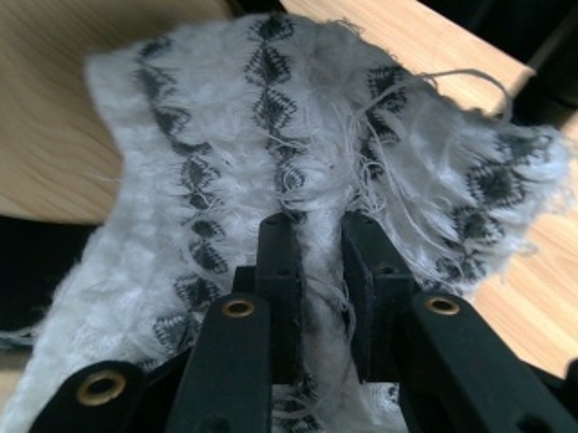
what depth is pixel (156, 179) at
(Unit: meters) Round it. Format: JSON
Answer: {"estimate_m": 0.10}
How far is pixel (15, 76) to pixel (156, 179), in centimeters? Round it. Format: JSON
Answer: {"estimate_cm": 11}
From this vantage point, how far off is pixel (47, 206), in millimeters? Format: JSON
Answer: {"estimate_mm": 126}
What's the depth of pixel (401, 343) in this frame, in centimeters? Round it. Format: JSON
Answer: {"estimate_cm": 7}
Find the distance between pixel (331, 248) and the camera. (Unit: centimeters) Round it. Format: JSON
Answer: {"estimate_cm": 9}
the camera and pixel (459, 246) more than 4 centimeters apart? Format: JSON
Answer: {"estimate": true}
